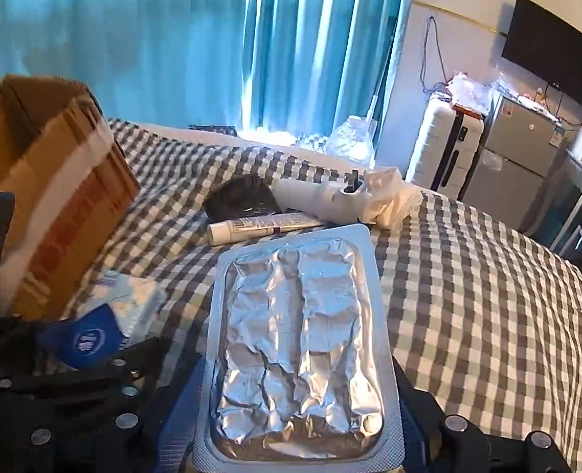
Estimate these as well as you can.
the white tube at (x=262, y=228) → the silver foil blister pack at (x=300, y=343) length: 18.0cm
the small fridge at (x=512, y=159) → the spot at (x=495, y=382) length: 147.6cm
the spot at (x=543, y=219) → the cardboard box at (x=37, y=175) length: 218.1cm
the spot at (x=543, y=377) → the spot at (x=521, y=196) length: 152.7cm
